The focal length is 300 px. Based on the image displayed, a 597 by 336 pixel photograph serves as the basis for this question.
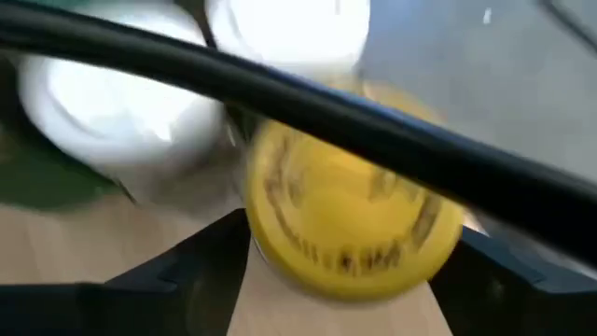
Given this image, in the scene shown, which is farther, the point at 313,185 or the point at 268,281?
the point at 268,281

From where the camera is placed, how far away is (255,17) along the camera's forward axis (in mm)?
81

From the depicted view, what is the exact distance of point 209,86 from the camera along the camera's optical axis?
0.05m

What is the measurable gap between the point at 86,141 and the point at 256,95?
2.02 inches

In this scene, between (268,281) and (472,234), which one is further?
(268,281)

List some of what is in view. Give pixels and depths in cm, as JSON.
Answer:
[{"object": "black top rod", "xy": [279, 93], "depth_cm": 4.6}, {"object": "yellow-lidded jar", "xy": [350, 217], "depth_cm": 6.4}, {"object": "white-lidded jars", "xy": [121, 121], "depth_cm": 7.2}]

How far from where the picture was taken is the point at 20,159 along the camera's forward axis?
0.383ft

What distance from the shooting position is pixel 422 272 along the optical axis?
62 millimetres

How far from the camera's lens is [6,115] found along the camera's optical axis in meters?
0.10

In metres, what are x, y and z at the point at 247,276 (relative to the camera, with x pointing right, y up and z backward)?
(-0.029, -0.058, -0.161)

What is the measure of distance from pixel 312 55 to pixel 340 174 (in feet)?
0.11

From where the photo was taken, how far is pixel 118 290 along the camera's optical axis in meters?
0.04

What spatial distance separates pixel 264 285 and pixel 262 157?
114mm

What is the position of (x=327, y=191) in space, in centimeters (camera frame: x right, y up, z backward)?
(0.6, -0.5, -6.4)

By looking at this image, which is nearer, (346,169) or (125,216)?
(346,169)

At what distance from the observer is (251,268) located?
6.41 inches

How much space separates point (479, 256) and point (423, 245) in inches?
0.71

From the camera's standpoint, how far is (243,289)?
0.16 metres
